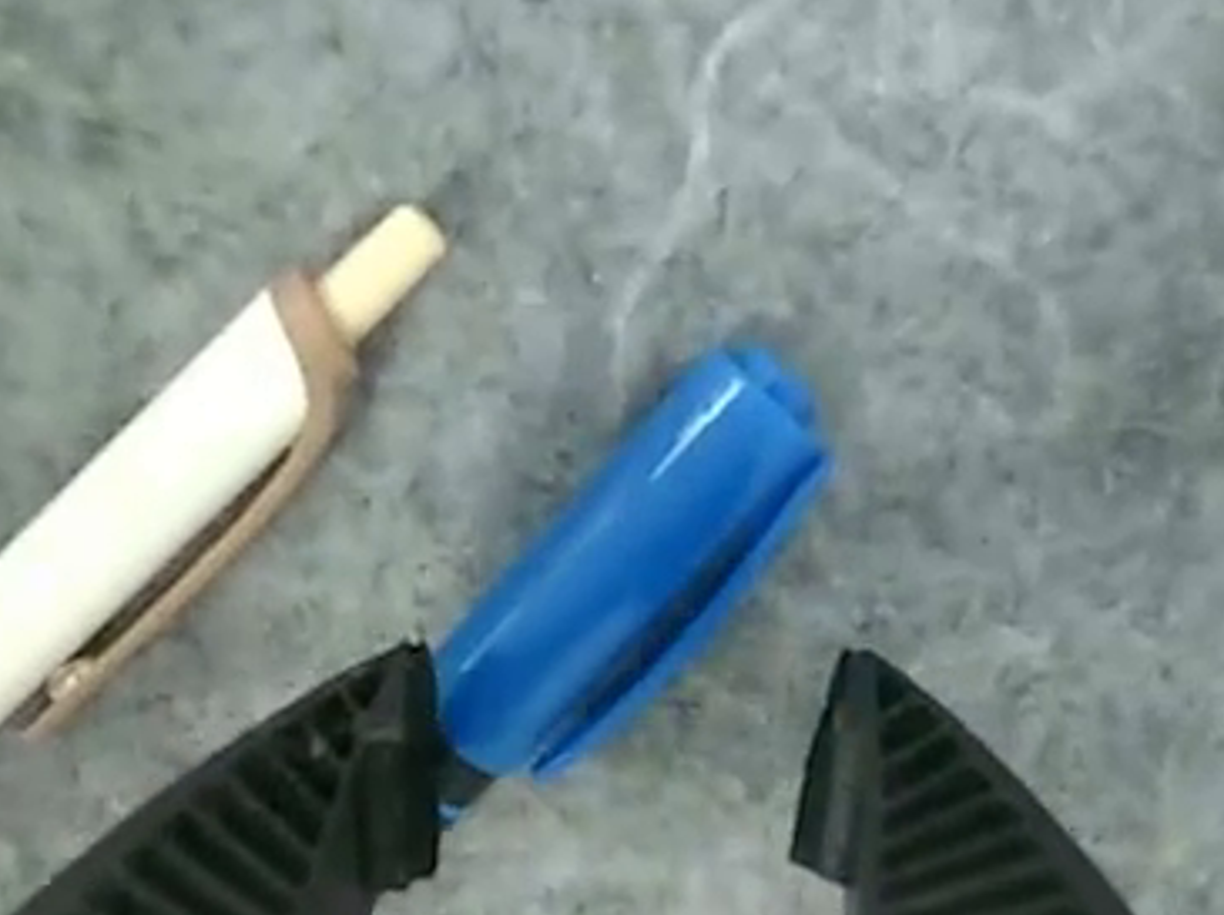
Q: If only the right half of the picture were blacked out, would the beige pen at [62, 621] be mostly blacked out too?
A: no
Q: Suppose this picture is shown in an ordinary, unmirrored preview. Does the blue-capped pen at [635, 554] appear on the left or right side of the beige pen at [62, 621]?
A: right
